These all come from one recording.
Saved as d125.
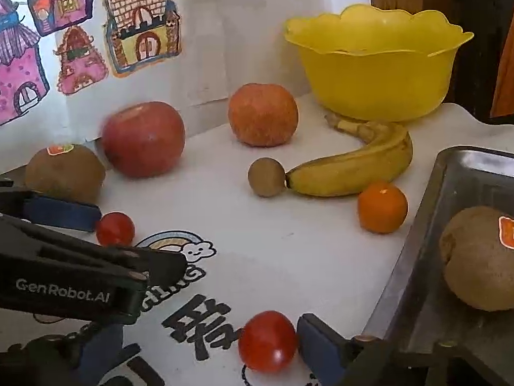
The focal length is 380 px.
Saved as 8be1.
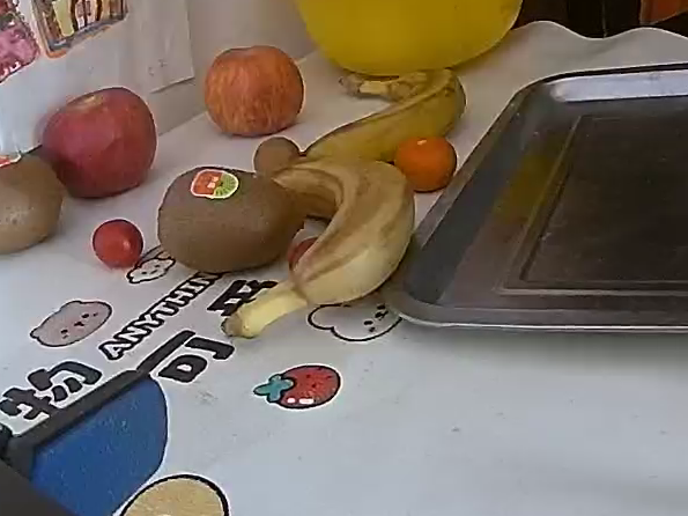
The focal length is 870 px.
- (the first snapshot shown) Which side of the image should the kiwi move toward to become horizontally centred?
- left
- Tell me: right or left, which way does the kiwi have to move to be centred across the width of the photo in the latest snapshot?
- right
